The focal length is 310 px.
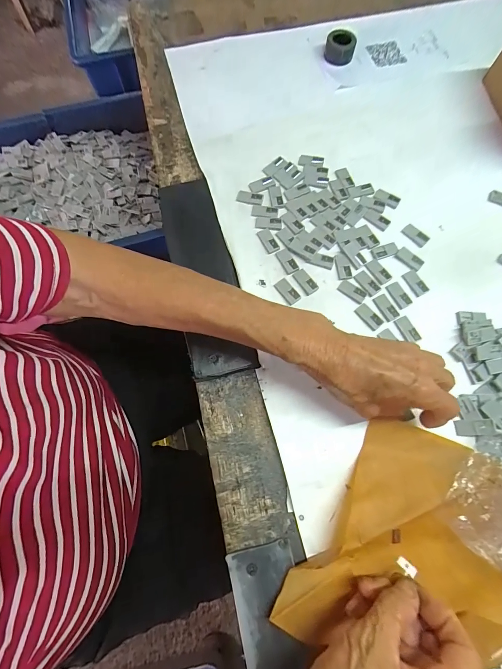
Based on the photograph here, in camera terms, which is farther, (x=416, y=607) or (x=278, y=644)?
(x=278, y=644)

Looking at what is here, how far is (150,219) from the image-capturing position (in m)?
0.517

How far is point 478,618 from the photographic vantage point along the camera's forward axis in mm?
229

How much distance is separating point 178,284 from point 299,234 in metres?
0.160

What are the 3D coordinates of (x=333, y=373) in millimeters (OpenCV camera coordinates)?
(58, 27, 217)

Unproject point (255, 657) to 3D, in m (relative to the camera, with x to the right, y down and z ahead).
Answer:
(0.003, 0.231, 0.220)

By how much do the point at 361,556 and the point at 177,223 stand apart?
35.0 cm

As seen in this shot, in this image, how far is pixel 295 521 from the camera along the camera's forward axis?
0.827 feet

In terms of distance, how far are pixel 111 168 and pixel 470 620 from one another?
71.4 cm

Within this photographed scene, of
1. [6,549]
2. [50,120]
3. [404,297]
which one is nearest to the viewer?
[6,549]

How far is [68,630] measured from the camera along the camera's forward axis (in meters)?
0.212

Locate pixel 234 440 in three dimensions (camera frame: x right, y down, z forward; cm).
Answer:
(-1.5, 9.3, 27.2)

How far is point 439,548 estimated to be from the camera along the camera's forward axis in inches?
9.83

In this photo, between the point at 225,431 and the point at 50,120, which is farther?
the point at 50,120

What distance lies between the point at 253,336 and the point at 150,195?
0.422m

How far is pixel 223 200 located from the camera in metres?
0.340

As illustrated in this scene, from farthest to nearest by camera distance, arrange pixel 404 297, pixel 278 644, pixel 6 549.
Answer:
1. pixel 404 297
2. pixel 278 644
3. pixel 6 549

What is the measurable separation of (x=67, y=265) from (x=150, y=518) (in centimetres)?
28.1

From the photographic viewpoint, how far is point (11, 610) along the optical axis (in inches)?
7.00

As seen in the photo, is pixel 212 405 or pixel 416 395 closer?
pixel 416 395

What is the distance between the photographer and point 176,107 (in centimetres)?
39.6

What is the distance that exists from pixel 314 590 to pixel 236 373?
176 millimetres

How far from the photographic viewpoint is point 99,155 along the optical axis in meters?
0.545
